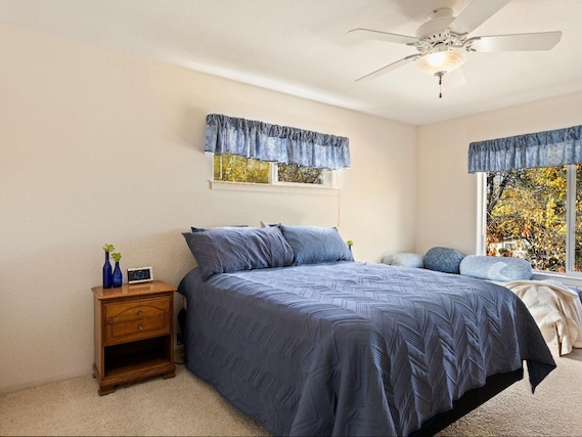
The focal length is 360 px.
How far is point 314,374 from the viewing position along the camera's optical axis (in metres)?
1.41

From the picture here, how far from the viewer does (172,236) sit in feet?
9.13

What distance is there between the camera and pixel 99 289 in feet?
7.71

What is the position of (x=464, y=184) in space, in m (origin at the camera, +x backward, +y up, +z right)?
(-4.14, 0.38, 1.98)

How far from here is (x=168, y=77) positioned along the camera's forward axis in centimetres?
277

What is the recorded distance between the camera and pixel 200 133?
2925 millimetres

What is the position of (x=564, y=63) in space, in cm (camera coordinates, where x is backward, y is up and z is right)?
(-253, 108, 190)

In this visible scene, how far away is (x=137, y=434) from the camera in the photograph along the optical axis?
174 cm

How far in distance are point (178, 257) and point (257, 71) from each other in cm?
158

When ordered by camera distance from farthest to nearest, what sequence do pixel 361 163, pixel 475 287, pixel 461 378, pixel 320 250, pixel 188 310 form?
pixel 361 163 > pixel 320 250 > pixel 188 310 > pixel 475 287 > pixel 461 378

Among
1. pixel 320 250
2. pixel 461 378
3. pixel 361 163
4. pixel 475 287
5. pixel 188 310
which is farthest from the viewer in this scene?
pixel 361 163

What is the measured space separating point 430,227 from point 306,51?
2.85 meters

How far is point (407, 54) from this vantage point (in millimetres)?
2567

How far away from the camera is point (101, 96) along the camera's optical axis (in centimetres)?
250

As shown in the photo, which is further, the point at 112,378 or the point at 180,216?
the point at 180,216

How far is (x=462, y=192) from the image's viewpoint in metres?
4.16

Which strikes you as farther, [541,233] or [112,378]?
[112,378]

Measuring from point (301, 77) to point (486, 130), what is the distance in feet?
7.25

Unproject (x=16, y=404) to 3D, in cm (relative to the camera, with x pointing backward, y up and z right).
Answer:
(-201, -103, -151)

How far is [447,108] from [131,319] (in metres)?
3.55

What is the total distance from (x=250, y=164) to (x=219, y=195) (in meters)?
0.44

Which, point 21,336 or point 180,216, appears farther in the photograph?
point 180,216

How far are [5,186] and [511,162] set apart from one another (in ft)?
13.5
